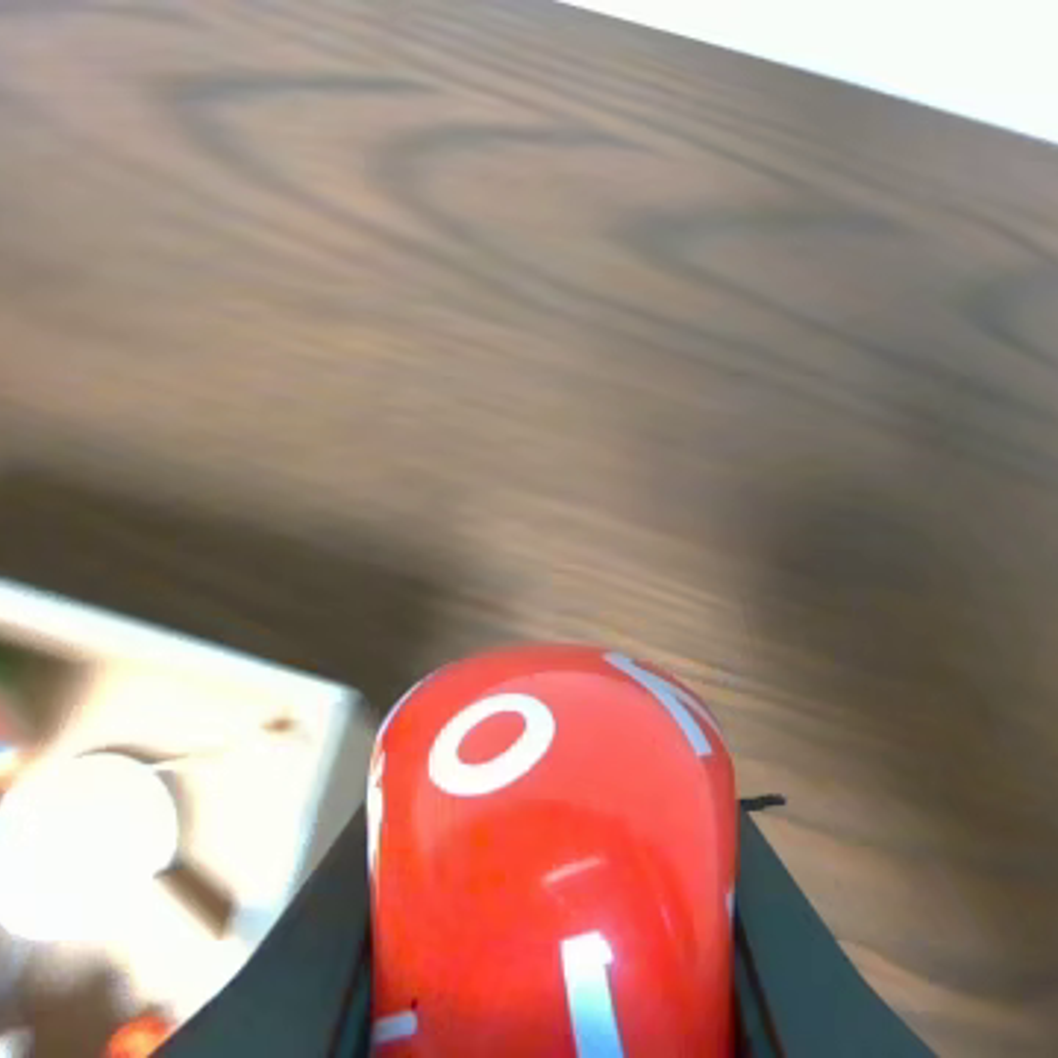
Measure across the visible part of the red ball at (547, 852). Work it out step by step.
Actual span ≈ 2.8 cm
Endpoints: (371, 852), (736, 852)
Span in pixels = 736 - 371 = 365 px
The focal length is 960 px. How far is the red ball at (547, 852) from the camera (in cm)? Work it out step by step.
Depth = focal length * actual span / span in pixels = 960 * 2.8 / 365 = 7.4 cm
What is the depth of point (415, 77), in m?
0.389
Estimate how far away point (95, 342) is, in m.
0.346
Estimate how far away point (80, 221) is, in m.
0.362
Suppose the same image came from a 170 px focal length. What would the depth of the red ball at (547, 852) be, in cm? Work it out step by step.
Depth = focal length * actual span / span in pixels = 170 * 2.8 / 365 = 1.3 cm
